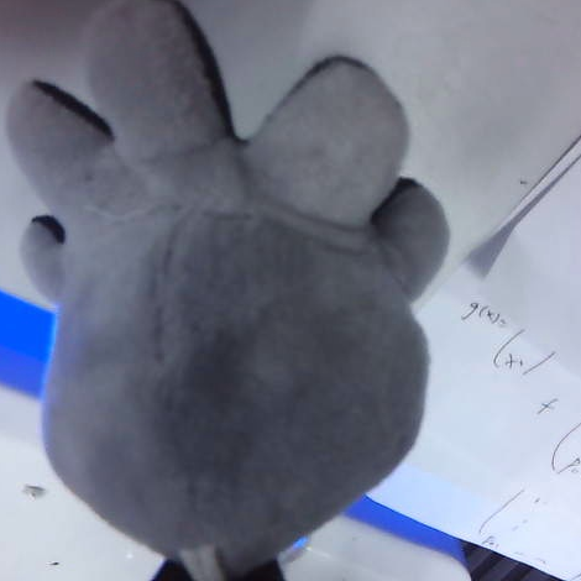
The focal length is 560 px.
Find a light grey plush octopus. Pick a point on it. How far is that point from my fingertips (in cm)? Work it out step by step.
Where the fingertips would meet: at (227, 501), depth ≈ 9.6 cm
Light grey plush octopus: at (239, 367), depth ≈ 7.0 cm
Ahead = object depth − fingertip depth = 7.0 − 9.6 = -2.6 cm
Right of the fingertips ≈ 0.4 cm
Down from the fingertips ≈ -2.7 cm
Straight-line distance = √(ahead² + right² + down²) = √((-2.6)² + 0.4² + (-2.7)²) = 3.8 cm
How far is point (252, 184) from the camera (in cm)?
7.7
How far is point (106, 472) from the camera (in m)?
0.073
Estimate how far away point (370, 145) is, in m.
0.077
